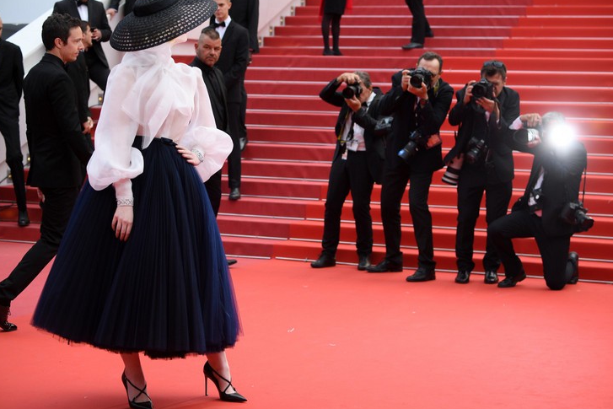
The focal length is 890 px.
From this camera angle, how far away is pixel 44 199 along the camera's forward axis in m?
5.40

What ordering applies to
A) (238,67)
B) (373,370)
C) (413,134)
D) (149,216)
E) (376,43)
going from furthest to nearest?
(376,43) > (238,67) > (413,134) > (373,370) > (149,216)

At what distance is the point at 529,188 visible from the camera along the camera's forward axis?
669 cm

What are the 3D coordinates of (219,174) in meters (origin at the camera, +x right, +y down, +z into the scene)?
(-0.69, -0.24, 7.03)

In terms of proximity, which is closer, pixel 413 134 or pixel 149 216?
pixel 149 216

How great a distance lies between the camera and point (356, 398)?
4095 millimetres

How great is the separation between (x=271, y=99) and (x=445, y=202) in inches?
116

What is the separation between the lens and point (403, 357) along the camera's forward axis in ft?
15.9

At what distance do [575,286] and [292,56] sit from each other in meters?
5.37

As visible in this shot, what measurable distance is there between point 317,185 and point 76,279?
528 cm

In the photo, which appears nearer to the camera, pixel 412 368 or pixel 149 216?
pixel 149 216

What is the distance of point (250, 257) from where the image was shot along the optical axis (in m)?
7.99

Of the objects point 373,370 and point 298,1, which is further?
point 298,1

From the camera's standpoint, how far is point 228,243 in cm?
807

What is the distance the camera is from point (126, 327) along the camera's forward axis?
11.4ft

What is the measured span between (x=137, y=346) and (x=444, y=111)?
407 centimetres

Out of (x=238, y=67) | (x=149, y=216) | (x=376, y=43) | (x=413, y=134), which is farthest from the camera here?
(x=376, y=43)

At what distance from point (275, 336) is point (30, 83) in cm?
208

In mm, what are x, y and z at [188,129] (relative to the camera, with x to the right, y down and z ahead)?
(-515, -328, 3892)

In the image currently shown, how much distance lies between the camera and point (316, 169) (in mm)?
9030

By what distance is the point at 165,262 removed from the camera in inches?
139

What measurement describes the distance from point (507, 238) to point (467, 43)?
4880mm

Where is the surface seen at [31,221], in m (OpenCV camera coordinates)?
(-2.76, 0.17, 8.97)
